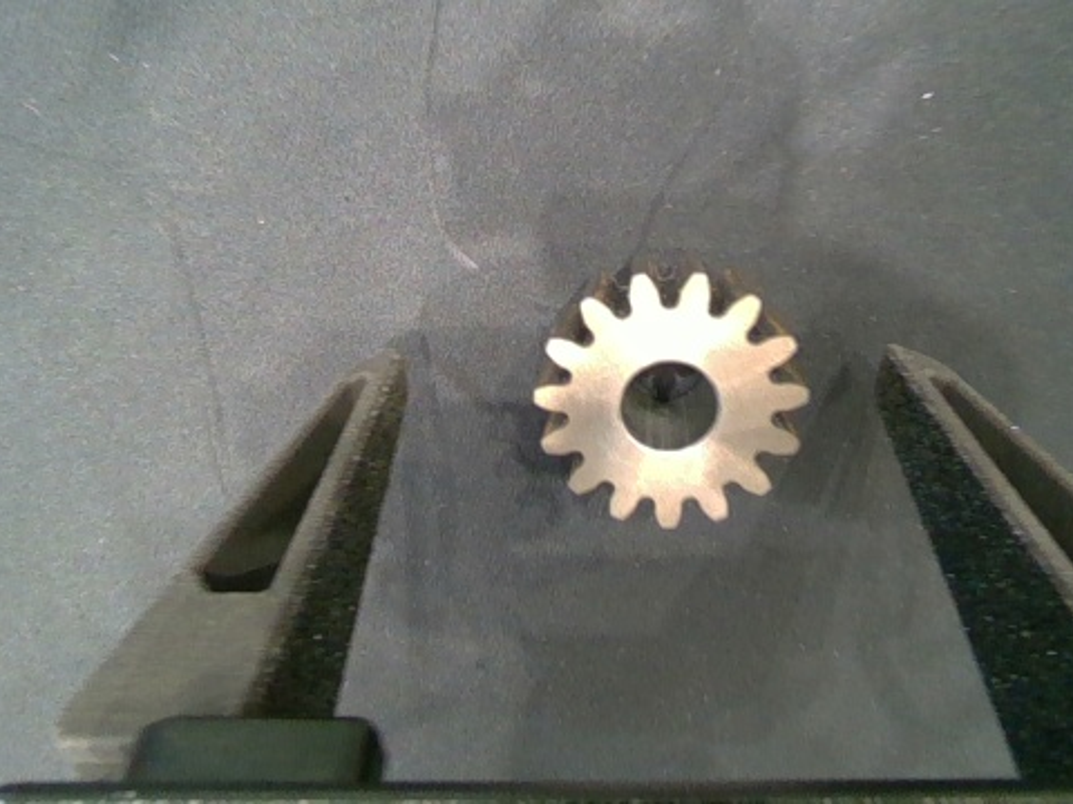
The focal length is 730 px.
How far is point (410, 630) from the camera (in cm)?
16.4
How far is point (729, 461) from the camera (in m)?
0.115
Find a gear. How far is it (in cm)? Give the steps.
Pixel: (667, 347)
Endpoints: (535, 400), (805, 400)
Size in pixels = 805 - 535 = 270 px
Actual size ≈ 4.2 cm
Distance = focal length · actual size / size in pixels = 730 · 4.2 / 270 = 11.4 cm
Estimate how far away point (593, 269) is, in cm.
13.2
